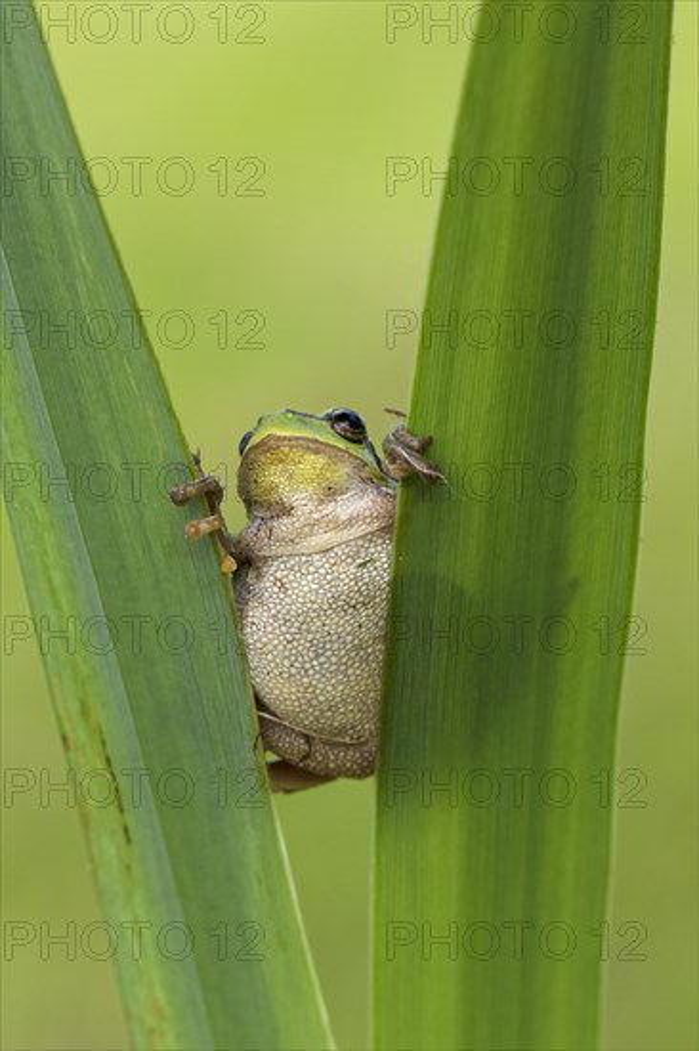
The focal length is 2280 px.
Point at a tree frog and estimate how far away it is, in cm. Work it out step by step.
Pixel: (312, 581)
Edge pixels: (308, 413), (312, 784)
Size in the image = √((312 − 308)² + (784 − 413)²) = 371 px
Actual size ≈ 4.0 cm
Distance = focal length × actual size ÷ size in the image = 2280 × 4.0 ÷ 371 = 24.6 cm
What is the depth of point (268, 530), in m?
0.247
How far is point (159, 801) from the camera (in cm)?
18.7
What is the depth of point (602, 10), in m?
0.175
